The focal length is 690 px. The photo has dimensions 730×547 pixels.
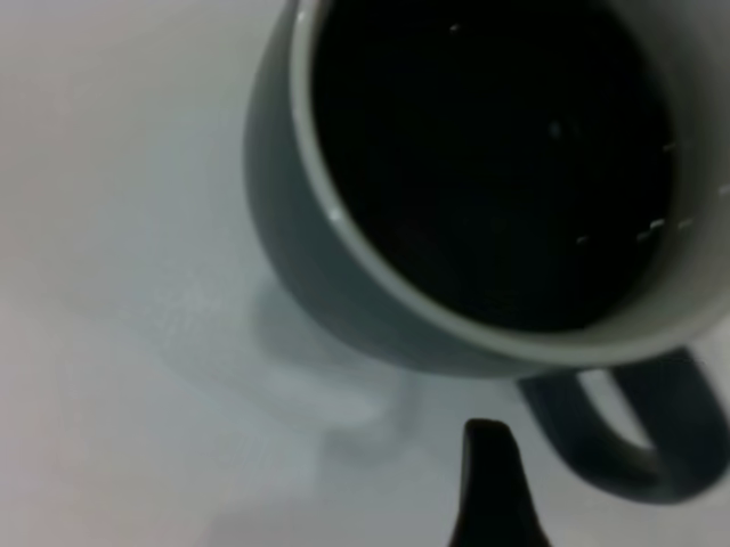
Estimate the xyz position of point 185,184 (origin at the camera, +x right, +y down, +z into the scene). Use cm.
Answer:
(-4.8, -2.7, 19.4)

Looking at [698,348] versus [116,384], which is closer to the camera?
[116,384]

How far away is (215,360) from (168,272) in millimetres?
28

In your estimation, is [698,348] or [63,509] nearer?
[63,509]

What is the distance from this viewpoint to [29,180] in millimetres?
187

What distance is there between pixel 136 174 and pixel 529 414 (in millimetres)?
133

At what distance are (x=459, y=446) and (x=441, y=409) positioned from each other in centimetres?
1.2

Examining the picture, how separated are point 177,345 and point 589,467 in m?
0.13

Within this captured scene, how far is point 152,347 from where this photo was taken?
19.1cm

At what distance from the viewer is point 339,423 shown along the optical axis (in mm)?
199

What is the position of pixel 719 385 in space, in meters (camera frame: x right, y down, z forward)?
(0.114, 0.034, 0.221)

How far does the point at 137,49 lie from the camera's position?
0.19m

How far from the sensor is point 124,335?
19.0cm

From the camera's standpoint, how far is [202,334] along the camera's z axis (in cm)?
19.3

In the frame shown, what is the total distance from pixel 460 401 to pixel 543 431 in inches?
1.09

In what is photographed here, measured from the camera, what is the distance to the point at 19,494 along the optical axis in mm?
184

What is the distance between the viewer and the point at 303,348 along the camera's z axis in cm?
19.8

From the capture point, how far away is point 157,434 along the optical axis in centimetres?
19.0

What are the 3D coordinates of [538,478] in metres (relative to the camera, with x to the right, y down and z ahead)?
(0.054, 0.060, 0.209)

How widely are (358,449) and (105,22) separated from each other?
139mm
